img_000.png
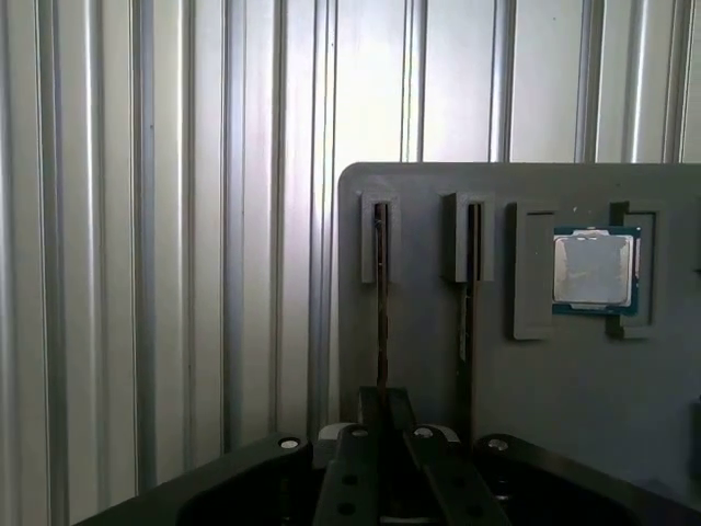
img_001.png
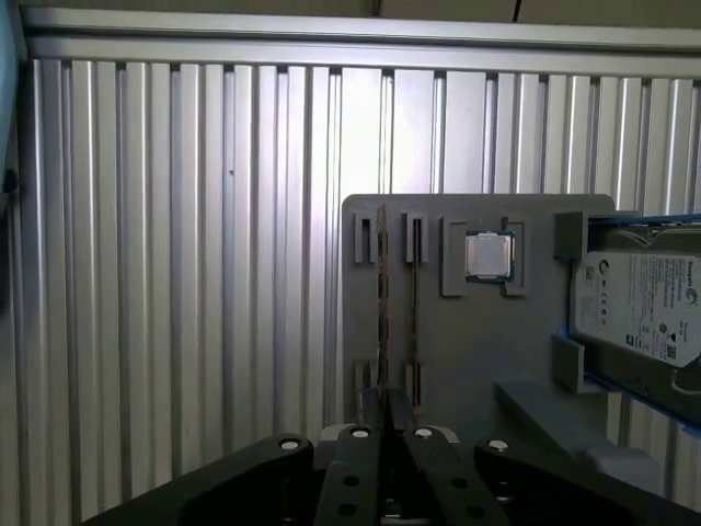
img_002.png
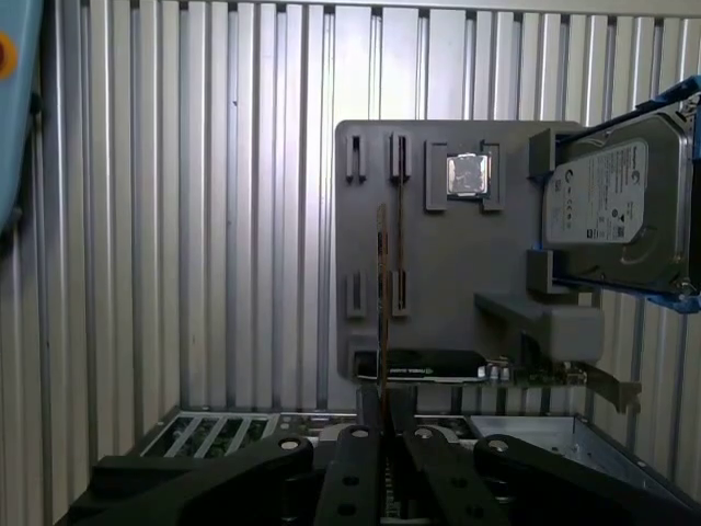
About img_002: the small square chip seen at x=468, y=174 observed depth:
0.35 metres
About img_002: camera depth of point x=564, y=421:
0.37 metres
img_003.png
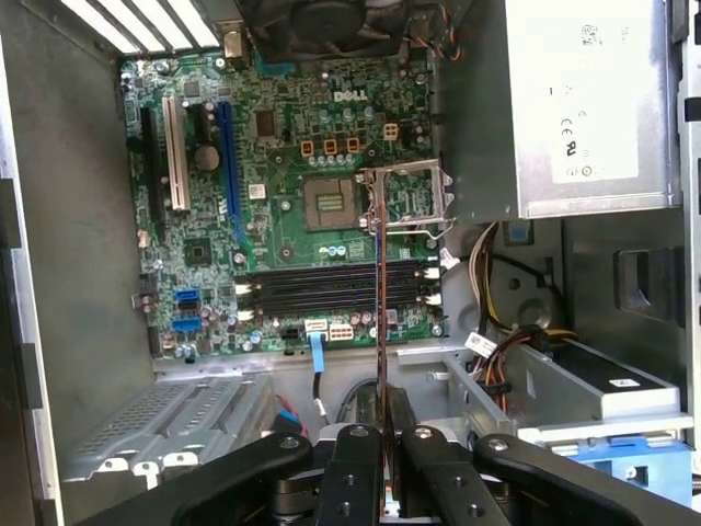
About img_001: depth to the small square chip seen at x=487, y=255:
0.32 metres
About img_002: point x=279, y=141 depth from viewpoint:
0.35 metres
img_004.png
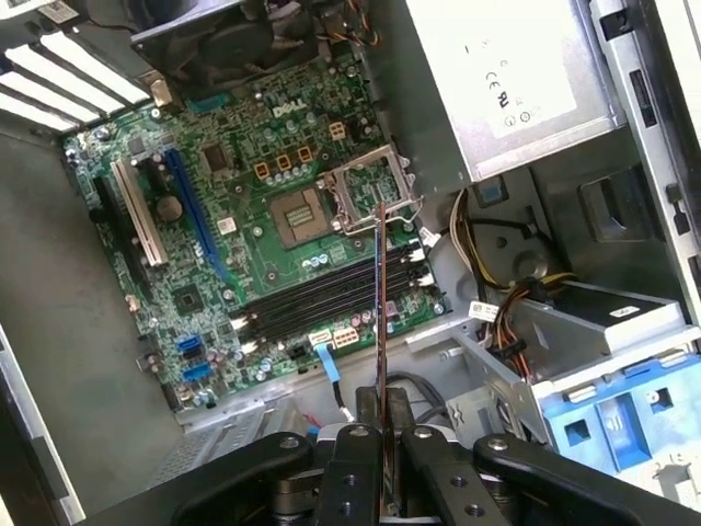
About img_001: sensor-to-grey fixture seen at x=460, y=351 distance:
0.33 metres
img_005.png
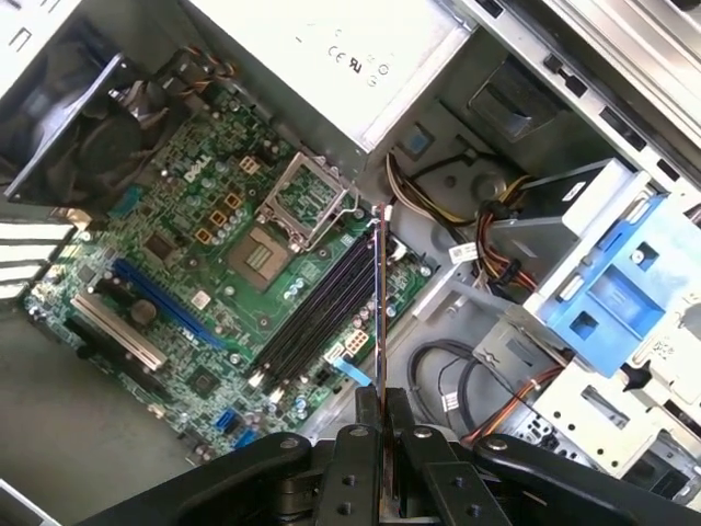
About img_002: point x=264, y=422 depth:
0.35 metres
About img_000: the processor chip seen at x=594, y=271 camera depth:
0.18 metres
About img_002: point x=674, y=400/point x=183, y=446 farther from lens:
point x=674, y=400
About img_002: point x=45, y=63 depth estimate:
0.35 metres
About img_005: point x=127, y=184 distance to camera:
0.30 metres
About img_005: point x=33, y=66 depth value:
0.19 metres
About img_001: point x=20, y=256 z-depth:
0.33 metres
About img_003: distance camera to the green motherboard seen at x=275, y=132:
0.35 metres
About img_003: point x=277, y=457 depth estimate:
0.10 metres
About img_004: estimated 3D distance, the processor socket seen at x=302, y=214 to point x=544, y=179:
0.20 metres
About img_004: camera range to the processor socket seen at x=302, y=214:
0.35 metres
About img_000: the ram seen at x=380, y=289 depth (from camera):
0.18 metres
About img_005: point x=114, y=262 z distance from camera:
0.34 metres
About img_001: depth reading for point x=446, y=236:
0.31 metres
